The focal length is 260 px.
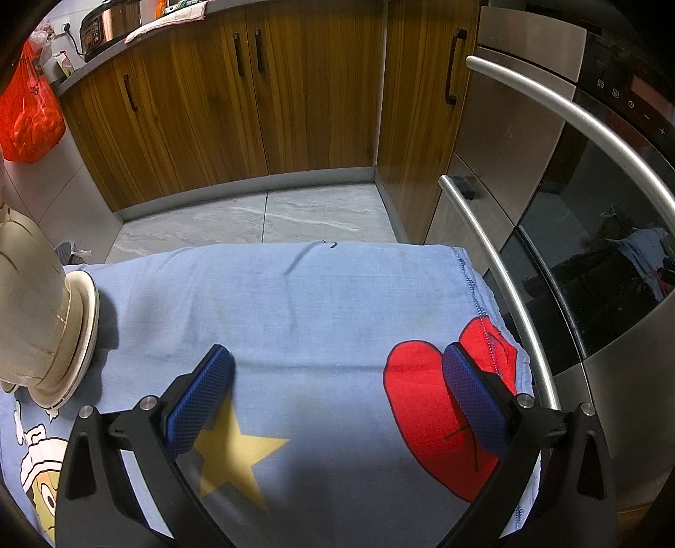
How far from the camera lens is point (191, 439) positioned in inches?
2.58

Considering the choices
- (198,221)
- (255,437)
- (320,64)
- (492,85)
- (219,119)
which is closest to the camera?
(255,437)

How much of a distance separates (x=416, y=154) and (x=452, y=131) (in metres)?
0.184

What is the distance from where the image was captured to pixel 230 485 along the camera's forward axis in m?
0.075

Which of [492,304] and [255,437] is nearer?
[255,437]

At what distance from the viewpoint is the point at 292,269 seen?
5.28 inches

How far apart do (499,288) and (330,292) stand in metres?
0.251

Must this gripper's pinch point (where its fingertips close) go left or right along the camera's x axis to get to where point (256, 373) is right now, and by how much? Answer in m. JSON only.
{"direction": "left", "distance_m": 0.035}

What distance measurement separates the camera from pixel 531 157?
0.217 m

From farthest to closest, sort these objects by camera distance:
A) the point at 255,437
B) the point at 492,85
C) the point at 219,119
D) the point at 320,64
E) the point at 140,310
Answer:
the point at 219,119 → the point at 320,64 → the point at 492,85 → the point at 140,310 → the point at 255,437

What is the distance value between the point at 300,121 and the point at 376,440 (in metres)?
0.893

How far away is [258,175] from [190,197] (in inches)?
12.55

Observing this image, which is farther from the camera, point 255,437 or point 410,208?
point 410,208

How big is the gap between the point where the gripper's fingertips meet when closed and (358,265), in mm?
45

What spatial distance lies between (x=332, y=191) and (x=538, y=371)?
936mm

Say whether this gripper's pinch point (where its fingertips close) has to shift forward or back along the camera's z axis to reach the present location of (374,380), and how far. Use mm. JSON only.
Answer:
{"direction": "back", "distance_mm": 26}

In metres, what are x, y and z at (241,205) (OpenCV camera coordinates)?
(-0.372, -0.284, 0.964)

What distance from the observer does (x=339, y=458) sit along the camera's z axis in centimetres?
8.4

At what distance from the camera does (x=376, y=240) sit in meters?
0.846

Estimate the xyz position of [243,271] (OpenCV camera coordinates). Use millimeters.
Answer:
(-48, -3, 131)

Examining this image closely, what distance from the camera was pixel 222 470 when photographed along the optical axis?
7.8 cm

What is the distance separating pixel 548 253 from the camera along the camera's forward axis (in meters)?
0.233

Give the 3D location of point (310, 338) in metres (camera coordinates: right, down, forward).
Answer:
(-0.011, 0.028, 0.114)

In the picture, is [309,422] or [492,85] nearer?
[309,422]

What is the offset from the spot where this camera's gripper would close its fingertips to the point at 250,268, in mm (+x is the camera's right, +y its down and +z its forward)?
(-45, -41, 3)

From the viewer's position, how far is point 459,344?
0.326ft

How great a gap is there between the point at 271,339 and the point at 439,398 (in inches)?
3.13
